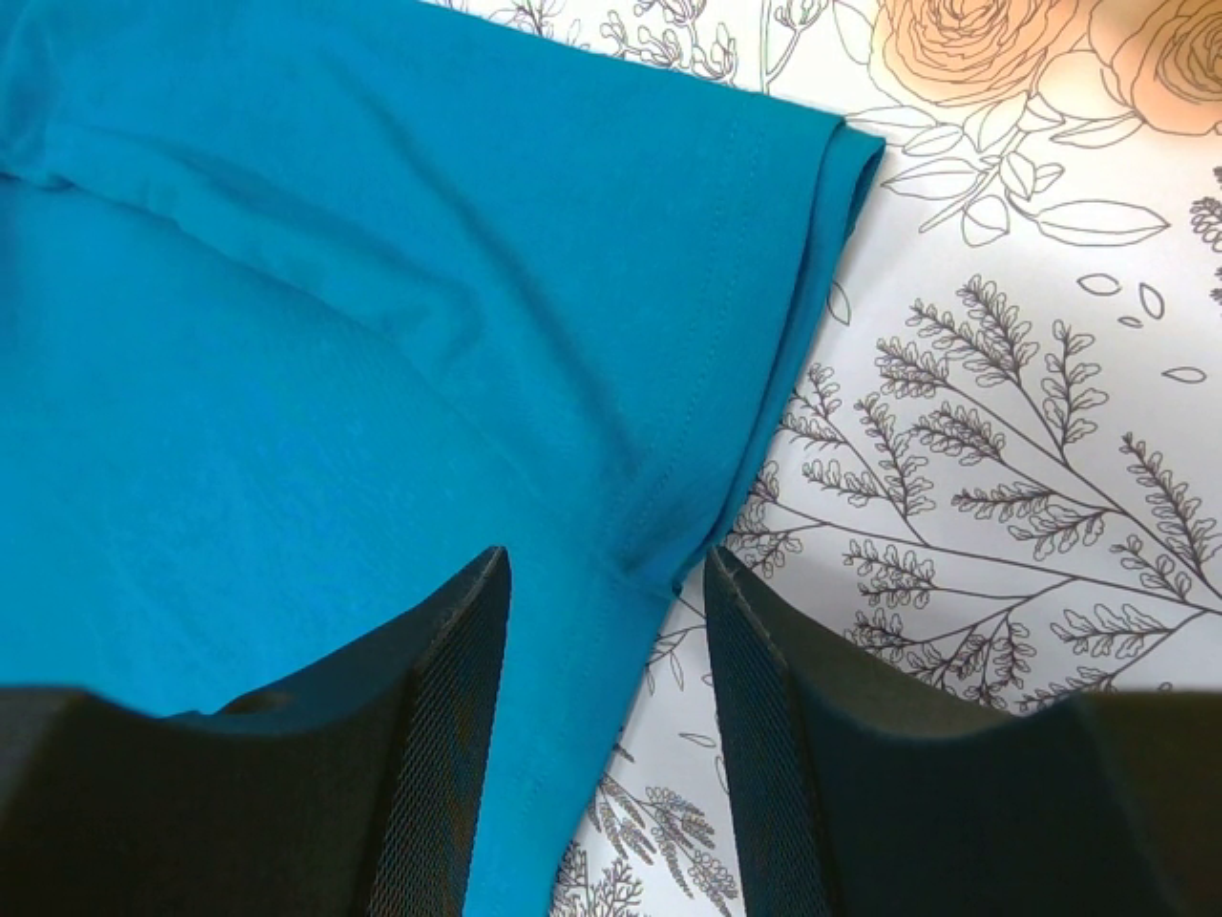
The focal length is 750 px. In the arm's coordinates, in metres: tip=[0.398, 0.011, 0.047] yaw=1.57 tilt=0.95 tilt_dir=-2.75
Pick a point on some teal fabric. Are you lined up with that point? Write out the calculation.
Teal fabric: at (388, 287)
Where the gripper would land if it went straight down: (658, 548)
Gap right in the picture ≈ -0.081 m
Gap up in the picture ≈ 0.068 m
Picture right, in the arm's axes = (cos(yaw), sin(yaw)) = (cos(1.57), sin(1.57)) = (0.001, 1.000)
Picture up, in the arm's axes = (-sin(yaw), cos(yaw)) = (-1.000, 0.001)
Move = gap right × picture right + gap up × picture up = -0.081 × (0.001, 1.000) + 0.068 × (-1.000, 0.001) = (-0.068, -0.081) m
Goal = tip + move = (0.398, 0.011) + (-0.068, -0.081) = (0.330, -0.070) m
Length of the move = √((-0.068)² + (-0.081)²) = 0.106 m
Lined up (within 0.02 m)? 0.106 ≥ 0.02, so no
